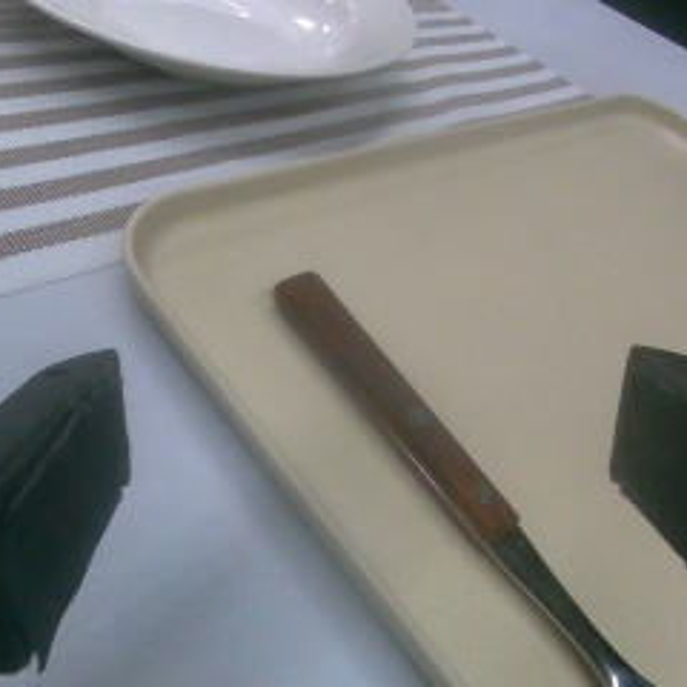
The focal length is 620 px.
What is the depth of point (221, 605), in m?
0.143
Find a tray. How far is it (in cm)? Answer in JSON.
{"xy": [591, 259], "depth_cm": 27.4}
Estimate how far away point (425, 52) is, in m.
0.396
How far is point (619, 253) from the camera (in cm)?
28.2
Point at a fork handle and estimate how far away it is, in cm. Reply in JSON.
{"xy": [390, 399], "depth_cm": 18.4}
